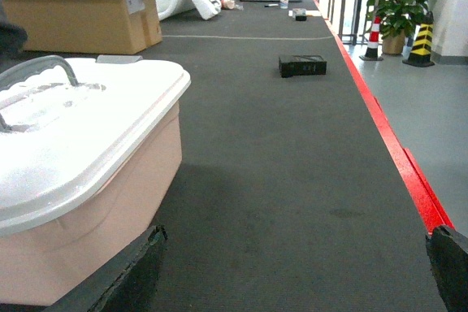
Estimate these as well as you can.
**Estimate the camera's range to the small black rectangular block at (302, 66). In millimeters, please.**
Roughly 959 mm.

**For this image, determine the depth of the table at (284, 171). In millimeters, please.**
Roughly 528 mm.

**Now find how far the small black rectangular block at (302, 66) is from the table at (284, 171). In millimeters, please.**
Roughly 530 mm.

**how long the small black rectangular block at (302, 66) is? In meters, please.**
Roughly 0.148 m.

